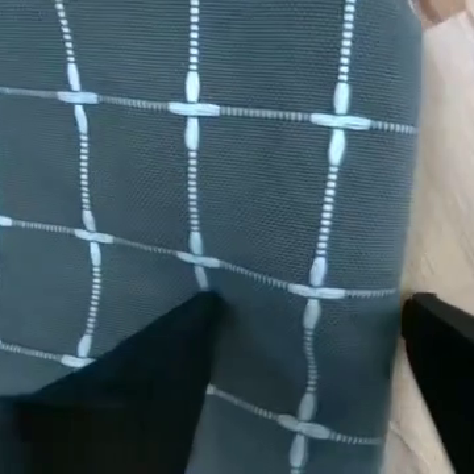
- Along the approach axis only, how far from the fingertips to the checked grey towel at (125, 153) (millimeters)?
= 8
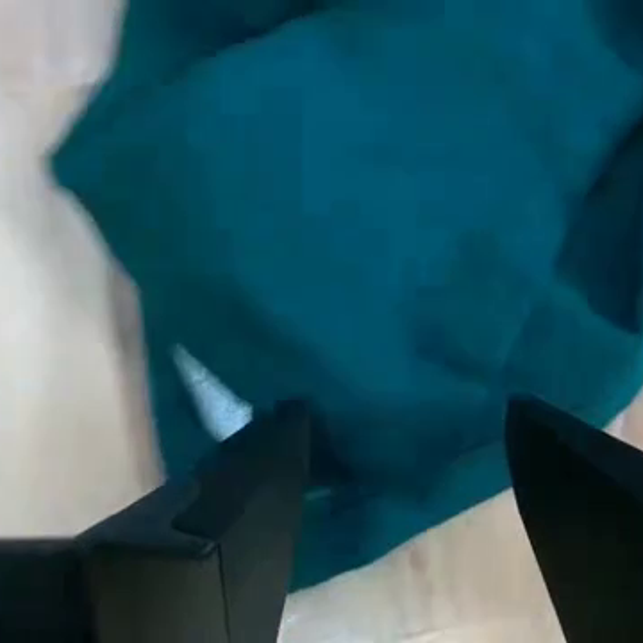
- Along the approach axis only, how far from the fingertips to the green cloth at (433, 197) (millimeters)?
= 39
